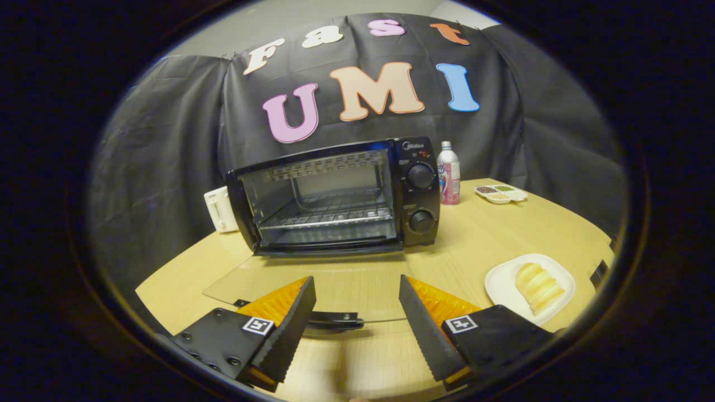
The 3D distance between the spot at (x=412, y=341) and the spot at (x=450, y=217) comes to 34.7 cm.
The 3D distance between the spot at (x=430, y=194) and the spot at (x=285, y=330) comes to 25.0 cm.
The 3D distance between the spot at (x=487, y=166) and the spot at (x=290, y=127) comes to 91.4 cm.
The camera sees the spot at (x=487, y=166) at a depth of 66.8 cm.
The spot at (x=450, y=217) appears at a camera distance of 41.2 cm.
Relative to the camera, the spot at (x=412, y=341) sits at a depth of 13.9 cm.
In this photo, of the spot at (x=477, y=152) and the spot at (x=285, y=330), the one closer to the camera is the spot at (x=285, y=330).
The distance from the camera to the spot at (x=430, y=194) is 25.1 cm.
